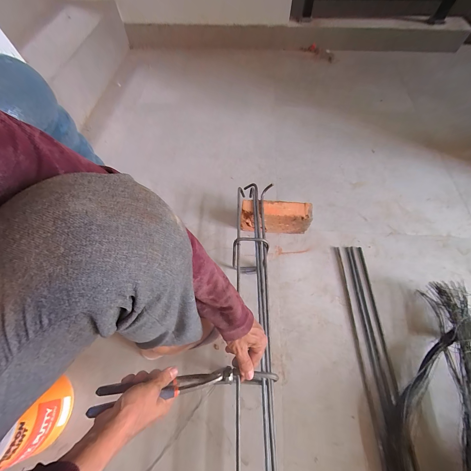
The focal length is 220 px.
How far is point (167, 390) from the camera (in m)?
0.352
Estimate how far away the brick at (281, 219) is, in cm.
65.0
